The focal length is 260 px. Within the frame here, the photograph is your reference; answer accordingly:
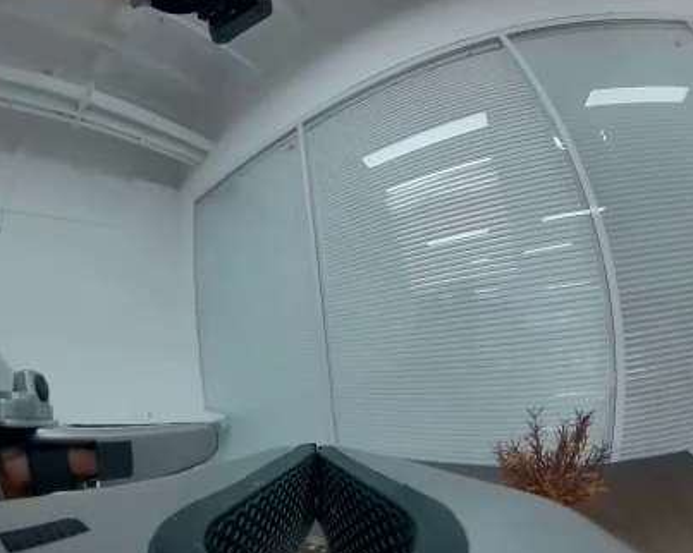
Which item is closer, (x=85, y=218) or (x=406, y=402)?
(x=406, y=402)

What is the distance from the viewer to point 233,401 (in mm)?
1334

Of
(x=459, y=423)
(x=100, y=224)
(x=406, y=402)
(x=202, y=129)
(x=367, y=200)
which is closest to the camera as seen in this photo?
(x=459, y=423)

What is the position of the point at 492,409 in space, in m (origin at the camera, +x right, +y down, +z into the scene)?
(0.494, 0.420, 0.739)

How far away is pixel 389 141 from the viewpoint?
1064 mm

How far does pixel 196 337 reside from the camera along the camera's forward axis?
5.199 feet

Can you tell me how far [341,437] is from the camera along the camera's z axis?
98.3 centimetres

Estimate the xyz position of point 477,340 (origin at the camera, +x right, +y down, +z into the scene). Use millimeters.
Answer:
(436, 202, 806)

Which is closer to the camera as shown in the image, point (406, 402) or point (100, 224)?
point (406, 402)

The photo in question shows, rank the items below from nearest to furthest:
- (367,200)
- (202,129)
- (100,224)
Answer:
(367,200), (100,224), (202,129)

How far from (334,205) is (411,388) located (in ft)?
2.719

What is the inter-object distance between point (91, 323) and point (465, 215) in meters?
1.943

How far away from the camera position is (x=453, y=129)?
937mm

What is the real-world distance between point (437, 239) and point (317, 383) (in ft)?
2.542

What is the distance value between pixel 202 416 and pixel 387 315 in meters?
1.307

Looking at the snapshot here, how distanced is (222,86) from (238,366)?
7.245ft

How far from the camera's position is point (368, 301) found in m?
1.019

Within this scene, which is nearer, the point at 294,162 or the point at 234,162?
the point at 294,162

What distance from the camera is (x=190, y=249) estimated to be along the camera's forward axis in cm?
168.7

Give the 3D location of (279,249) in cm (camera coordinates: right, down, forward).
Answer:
(-33.4, -13.9, 128.3)

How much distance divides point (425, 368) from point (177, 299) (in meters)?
1.603

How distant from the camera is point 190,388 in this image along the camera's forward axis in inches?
56.65

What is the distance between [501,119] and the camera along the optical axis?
852mm
